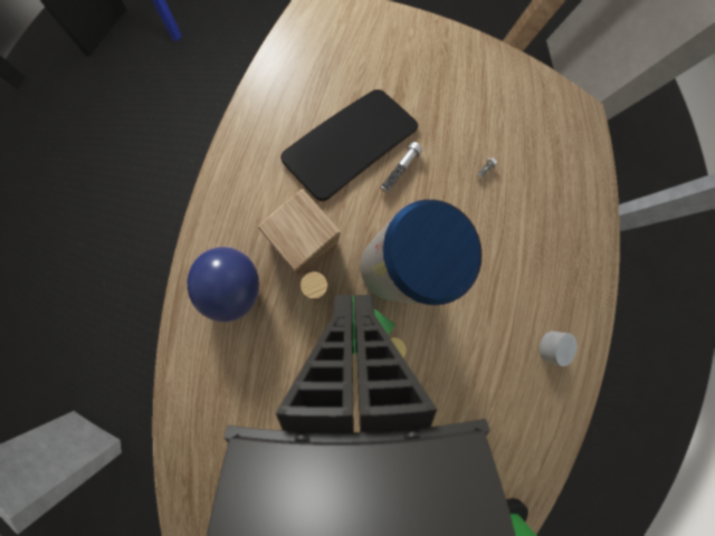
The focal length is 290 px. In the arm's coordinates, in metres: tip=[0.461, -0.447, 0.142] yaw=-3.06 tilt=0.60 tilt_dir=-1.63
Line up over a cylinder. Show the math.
Cylinder: at (314, 285)
Going straight down, the gripper lands at: (341, 301)
Gap right in the image ≈ -0.024 m
Gap up in the image ≈ 0.015 m
Image right, in the arm's axes = (cos(yaw), sin(yaw)) = (cos(-3.06), sin(-3.06)) = (-0.997, -0.082)
Image up, in the arm's axes = (-sin(yaw), cos(yaw)) = (0.082, -0.997)
Move = gap right × image right + gap up × image up = -0.024 × (-0.997, -0.082) + 0.015 × (0.082, -0.997) = (0.025, -0.013) m
New position = tip + move = (0.461, -0.447) + (0.025, -0.013) = (0.486, -0.460) m
Length of the move = √(0.025² + (-0.013)²) = 0.028 m
Lined up before the move (within 0.02 m)? 0.028 ≥ 0.02, so no
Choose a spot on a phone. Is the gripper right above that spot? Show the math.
Phone: at (348, 143)
Going straight down, the gripper lands at: (341, 301)
Gap right in the image ≈ 0.009 m
Gap up in the image ≈ 0.163 m
Image right, in the arm's axes = (cos(yaw), sin(yaw)) = (cos(-3.06), sin(-3.06)) = (-0.997, -0.082)
Image up, in the arm's axes = (-sin(yaw), cos(yaw)) = (0.082, -0.997)
Move = gap right × image right + gap up × image up = 0.009 × (-0.997, -0.082) + 0.163 × (0.082, -0.997) = (0.004, -0.163) m
New position = tip + move = (0.461, -0.447) + (0.004, -0.163) = (0.465, -0.610) m
Length of the move = √(0.004² + (-0.163)²) = 0.163 m
Lined up (within 0.02 m)? 0.163 ≥ 0.02, so no
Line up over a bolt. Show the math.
Bolt: at (401, 166)
Going straight down, the gripper lands at: (341, 301)
Gap right in the image ≈ 0.064 m
Gap up in the image ≈ 0.135 m
Image right, in the arm's axes = (cos(yaw), sin(yaw)) = (cos(-3.06), sin(-3.06)) = (-0.997, -0.082)
Image up, in the arm's axes = (-sin(yaw), cos(yaw)) = (0.082, -0.997)
Move = gap right × image right + gap up × image up = 0.064 × (-0.997, -0.082) + 0.135 × (0.082, -0.997) = (-0.053, -0.140) m
New position = tip + move = (0.461, -0.447) + (-0.053, -0.140) = (0.408, -0.587) m
Length of the move = √((-0.053)² + (-0.140)²) = 0.150 m
Lined up before the move (within 0.02 m)? 0.150 ≥ 0.02, so no
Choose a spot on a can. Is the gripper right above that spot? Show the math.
Can: at (423, 255)
Going straight down, the gripper lands at: (341, 301)
Gap right in the image ≈ 0.042 m
Gap up in the image ≈ 0.029 m
Image right, in the arm's axes = (cos(yaw), sin(yaw)) = (cos(-3.06), sin(-3.06)) = (-0.997, -0.082)
Image up, in the arm's axes = (-sin(yaw), cos(yaw)) = (0.082, -0.997)
Move = gap right × image right + gap up × image up = 0.042 × (-0.997, -0.082) + 0.029 × (0.082, -0.997) = (-0.039, -0.032) m
New position = tip + move = (0.461, -0.447) + (-0.039, -0.032) = (0.422, -0.479) m
Length of the move = √((-0.039)² + (-0.032)²) = 0.050 m
Lined up (within 0.02 m)? 0.050 ≥ 0.02, so no
